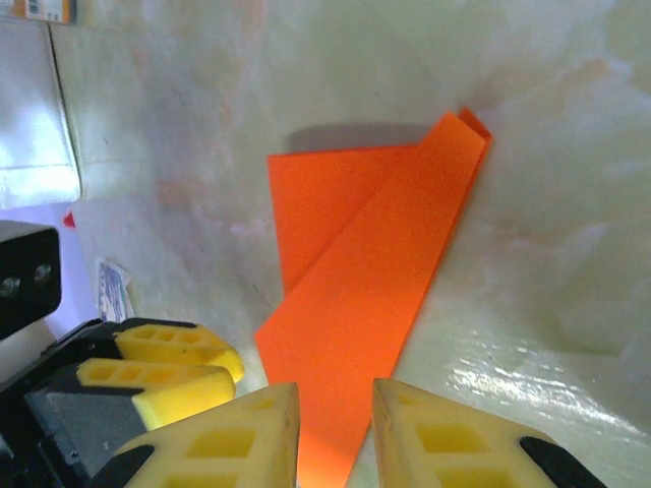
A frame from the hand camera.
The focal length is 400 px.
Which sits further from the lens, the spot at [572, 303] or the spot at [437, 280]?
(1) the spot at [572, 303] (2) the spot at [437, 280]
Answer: 2
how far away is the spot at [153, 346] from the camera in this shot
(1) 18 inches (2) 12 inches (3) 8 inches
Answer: 3
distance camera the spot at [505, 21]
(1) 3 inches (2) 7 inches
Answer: 1
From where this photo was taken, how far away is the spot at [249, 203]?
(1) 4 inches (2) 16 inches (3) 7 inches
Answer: 3
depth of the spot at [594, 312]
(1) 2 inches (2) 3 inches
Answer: 2
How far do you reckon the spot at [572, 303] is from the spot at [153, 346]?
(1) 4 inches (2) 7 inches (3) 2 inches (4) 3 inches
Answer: 2
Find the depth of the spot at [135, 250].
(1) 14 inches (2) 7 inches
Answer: 1
